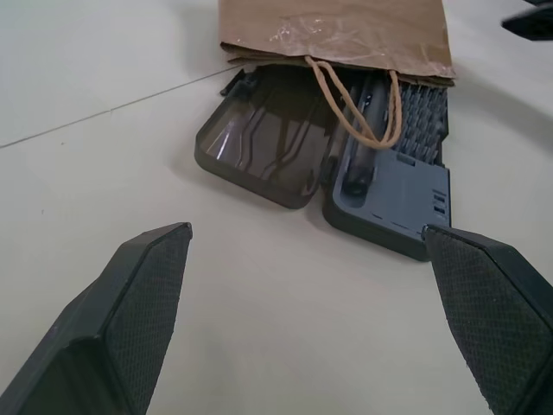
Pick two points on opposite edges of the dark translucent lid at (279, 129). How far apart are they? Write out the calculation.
Real span: about 8.4 cm
Edge pixels: (221, 103), (329, 153)
Span in pixels = sqrt((329 - 221)^2 + (153 - 103)^2) = 119 px
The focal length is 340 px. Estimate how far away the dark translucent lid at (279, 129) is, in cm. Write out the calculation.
Distance from the camera = focal length * real span / span in pixels = 340 * 8.4 / 119 = 24.0 cm
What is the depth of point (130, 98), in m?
0.244
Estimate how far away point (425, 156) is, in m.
0.247
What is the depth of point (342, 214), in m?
0.201
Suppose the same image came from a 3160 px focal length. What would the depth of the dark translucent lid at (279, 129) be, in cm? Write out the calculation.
Distance from the camera = focal length * real span / span in pixels = 3160 * 8.4 / 119 = 223.1 cm
